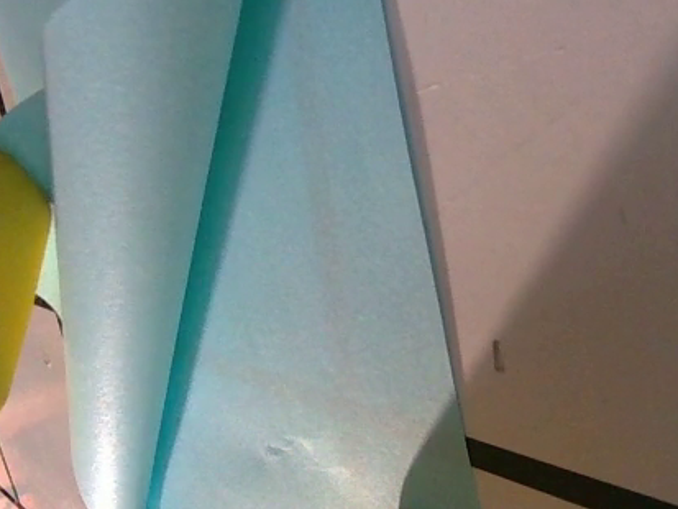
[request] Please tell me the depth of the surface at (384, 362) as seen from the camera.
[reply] 8.2 cm.
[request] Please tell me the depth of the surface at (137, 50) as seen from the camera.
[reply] 7.9 cm.
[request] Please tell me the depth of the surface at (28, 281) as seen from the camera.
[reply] 11.2 cm.
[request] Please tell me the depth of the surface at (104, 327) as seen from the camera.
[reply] 10.6 cm.
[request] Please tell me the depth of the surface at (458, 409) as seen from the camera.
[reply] 7.5 cm.
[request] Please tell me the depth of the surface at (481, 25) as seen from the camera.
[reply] 6.1 cm.
